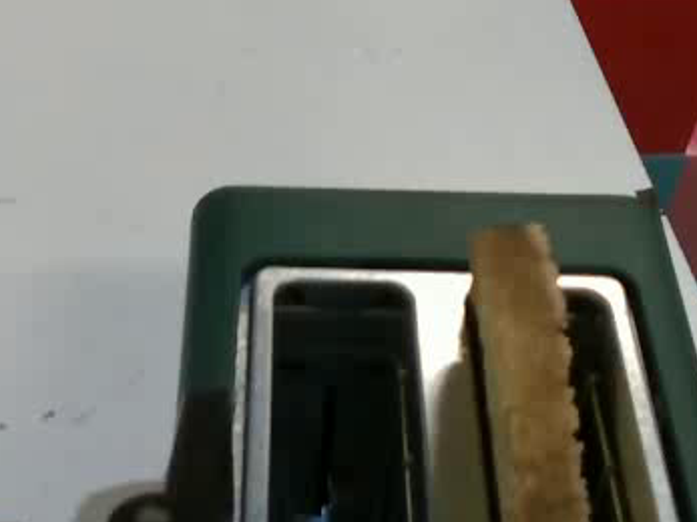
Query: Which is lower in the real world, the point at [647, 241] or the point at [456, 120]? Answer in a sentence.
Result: It's the point at [456, 120].
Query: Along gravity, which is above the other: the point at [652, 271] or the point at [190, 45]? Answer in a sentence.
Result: It's the point at [652, 271].
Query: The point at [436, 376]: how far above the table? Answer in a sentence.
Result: It's 16.7 cm up.
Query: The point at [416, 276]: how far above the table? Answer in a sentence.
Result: It's 16.8 cm up.
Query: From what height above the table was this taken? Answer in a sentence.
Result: It's 40.6 cm up.
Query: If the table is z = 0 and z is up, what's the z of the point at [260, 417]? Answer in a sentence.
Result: It's 16.5 cm up.
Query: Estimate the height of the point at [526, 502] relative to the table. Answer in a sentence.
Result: Its height is 21.2 cm.
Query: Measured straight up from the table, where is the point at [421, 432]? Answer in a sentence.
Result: It's 16.6 cm up.
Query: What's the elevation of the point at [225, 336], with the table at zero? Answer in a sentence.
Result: It's 16.4 cm up.
